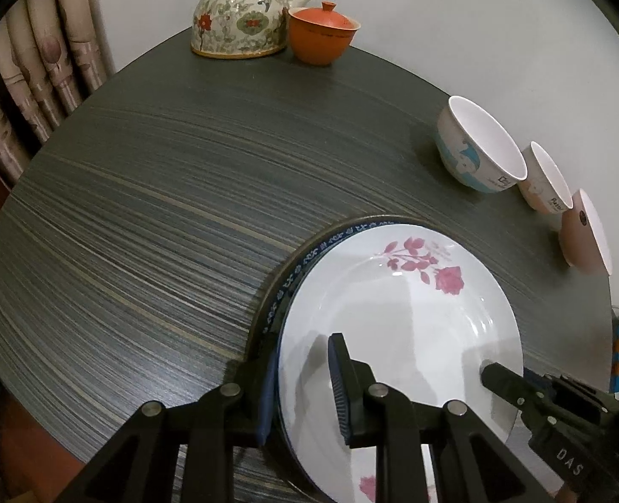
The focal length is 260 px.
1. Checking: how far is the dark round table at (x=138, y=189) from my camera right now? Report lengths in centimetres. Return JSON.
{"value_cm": 15.8}
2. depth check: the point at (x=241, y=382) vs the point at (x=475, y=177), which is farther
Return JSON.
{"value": "point at (x=475, y=177)"}
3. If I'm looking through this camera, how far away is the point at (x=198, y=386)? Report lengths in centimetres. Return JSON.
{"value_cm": 12.3}
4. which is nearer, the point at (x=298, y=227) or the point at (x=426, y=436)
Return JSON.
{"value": "point at (x=426, y=436)"}
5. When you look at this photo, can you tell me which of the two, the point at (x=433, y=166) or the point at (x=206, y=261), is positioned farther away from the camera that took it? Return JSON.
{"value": "point at (x=433, y=166)"}
